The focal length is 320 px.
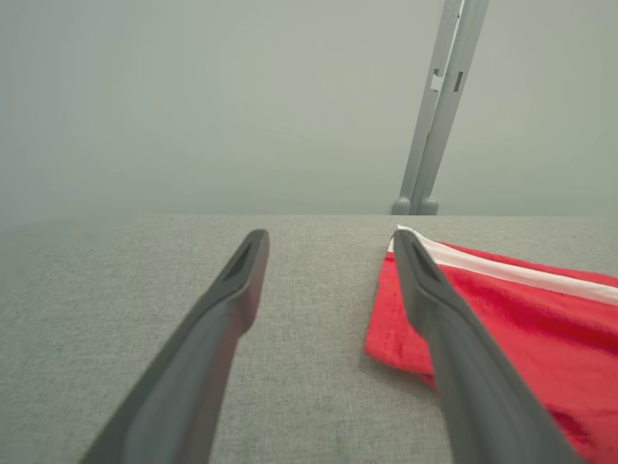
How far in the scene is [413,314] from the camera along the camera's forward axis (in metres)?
0.087

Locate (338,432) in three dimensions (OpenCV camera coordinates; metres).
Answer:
(0.016, 0.107, 0.170)

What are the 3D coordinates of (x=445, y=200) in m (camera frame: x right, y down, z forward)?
(0.306, -0.072, 0.688)

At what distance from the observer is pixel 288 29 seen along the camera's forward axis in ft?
1.576

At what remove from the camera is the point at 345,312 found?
0.774 ft

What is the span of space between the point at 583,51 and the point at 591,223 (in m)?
0.362

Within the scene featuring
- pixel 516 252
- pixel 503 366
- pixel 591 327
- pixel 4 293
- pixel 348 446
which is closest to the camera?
pixel 503 366

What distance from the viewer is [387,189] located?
65.9 centimetres

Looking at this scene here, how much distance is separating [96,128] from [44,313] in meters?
0.436

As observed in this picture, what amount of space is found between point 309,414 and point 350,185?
517mm

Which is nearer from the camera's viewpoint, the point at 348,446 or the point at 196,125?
the point at 348,446

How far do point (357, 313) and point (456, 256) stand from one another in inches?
4.10

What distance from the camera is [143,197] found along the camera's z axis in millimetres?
625

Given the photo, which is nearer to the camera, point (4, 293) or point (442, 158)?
point (4, 293)

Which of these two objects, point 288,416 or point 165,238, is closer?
point 288,416

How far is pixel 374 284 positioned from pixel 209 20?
0.467m

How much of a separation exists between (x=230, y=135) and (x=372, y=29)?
29.8 centimetres

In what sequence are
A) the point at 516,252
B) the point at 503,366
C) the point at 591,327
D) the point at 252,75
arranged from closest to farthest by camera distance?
the point at 503,366, the point at 591,327, the point at 516,252, the point at 252,75

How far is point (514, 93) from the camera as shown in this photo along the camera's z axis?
0.559 meters

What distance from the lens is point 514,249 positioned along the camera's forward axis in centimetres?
31.9

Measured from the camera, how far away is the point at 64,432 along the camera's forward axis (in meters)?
0.164

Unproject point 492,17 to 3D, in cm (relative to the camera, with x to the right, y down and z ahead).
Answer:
(30.6, -35.7, 48.9)

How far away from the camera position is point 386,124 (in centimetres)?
57.8
